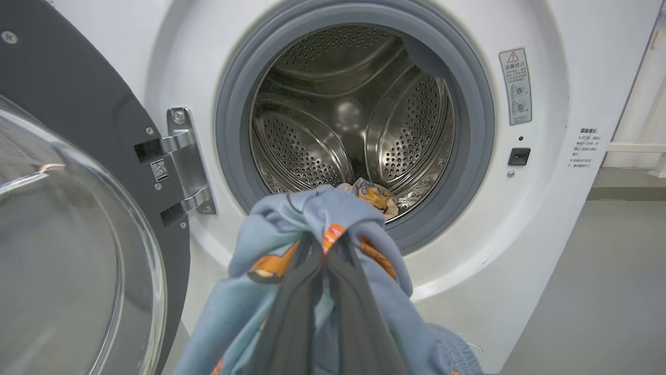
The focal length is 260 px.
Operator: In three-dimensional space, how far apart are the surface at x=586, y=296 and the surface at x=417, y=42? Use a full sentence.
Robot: The segment joining the surface at x=586, y=296 and the surface at x=417, y=42 has a length of 0.818 metres.
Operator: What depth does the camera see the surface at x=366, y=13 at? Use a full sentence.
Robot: The surface at x=366, y=13 lies at roughly 0.243 metres from the camera.
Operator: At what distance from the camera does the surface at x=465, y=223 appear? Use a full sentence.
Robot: Along the camera's viewing axis, the surface at x=465, y=223 is 0.348 metres out.
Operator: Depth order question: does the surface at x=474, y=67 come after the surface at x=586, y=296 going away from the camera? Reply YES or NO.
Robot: NO.
